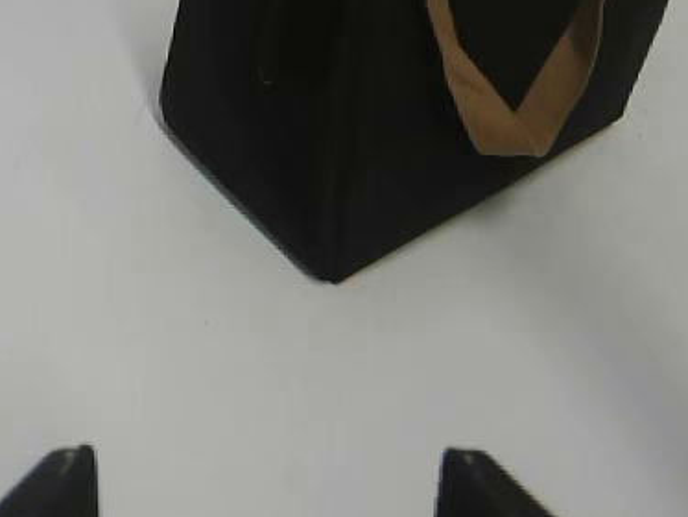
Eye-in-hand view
Query: Need depth of pixel <168, 445> from the camera. Answer in m.
Result: 0.379
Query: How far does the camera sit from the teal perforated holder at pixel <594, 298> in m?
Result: teal perforated holder not found
Query: What's the z-distance of the bag at pixel <397, 63> from the camera in m?
Result: 0.400
Query: Please report the distance between the lens and pixel <620, 384>. Answer in m.
Result: 0.445
